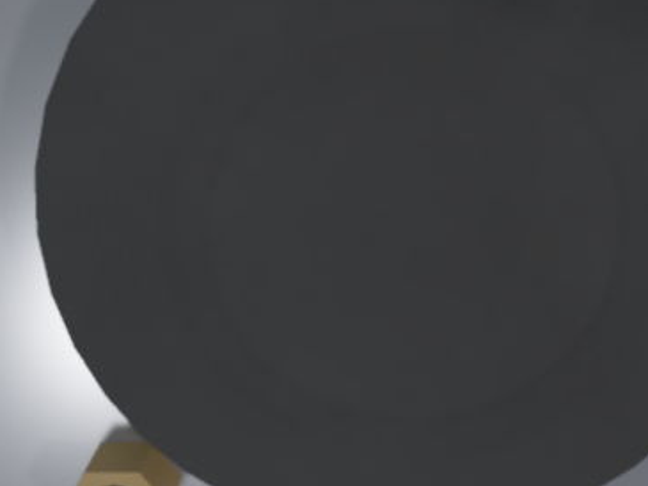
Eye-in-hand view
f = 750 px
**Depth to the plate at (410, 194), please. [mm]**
232 millimetres

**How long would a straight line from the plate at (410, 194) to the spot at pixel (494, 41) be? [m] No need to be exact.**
0.05 metres

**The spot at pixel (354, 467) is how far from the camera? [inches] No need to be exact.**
10 inches

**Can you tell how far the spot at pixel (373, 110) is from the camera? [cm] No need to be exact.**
22 centimetres

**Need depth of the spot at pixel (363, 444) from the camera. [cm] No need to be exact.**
26 centimetres

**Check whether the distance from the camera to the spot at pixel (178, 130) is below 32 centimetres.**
yes

